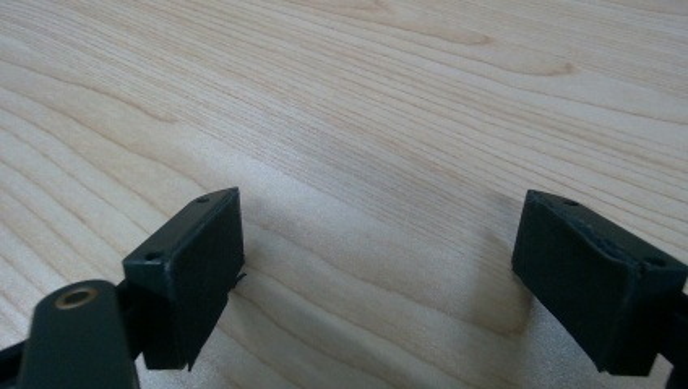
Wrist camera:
> Distance of the point at (322,72) from the lens? Report lengths in mm. Format: JSON
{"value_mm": 137}
> Which one is more in the foreground, the point at (589,341) or the point at (244,180)? Format: JSON
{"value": "point at (589,341)"}
> Who is nearer to the camera, the point at (43,106) or the point at (202,252)? Format: JSON
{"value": "point at (202,252)"}
